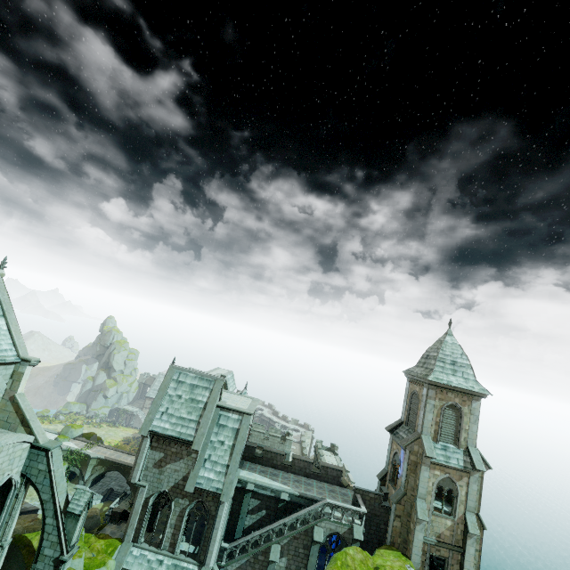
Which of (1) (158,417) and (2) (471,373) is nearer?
(1) (158,417)

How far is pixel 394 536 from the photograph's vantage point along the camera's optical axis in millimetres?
24438

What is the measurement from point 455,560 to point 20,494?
109ft

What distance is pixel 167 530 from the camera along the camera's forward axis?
23734mm

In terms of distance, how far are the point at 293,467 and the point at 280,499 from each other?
439 cm

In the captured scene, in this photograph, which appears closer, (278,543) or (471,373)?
(278,543)

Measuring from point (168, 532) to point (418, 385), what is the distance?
25.8 m

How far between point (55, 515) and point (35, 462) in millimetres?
3738

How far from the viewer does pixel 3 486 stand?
64.3ft

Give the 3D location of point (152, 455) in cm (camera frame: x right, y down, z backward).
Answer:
(-1151, 1485, -2481)

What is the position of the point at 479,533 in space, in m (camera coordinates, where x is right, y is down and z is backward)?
(16.58, 21.13, -24.28)

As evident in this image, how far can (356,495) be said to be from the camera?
26.6m

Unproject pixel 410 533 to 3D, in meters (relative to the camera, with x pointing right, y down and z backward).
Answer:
(10.50, 20.89, -23.92)

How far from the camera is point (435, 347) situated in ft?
96.6

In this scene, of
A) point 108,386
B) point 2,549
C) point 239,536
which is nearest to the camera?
point 2,549

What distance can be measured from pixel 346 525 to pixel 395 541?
4.59 metres

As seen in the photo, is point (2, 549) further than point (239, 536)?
No

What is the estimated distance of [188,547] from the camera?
84.0 feet

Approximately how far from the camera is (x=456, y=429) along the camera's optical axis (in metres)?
25.9

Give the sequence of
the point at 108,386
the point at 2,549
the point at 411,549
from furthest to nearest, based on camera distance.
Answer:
the point at 108,386 → the point at 411,549 → the point at 2,549

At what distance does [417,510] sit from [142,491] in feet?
75.3

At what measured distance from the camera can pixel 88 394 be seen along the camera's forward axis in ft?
262

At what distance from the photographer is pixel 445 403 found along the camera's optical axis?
86.2ft
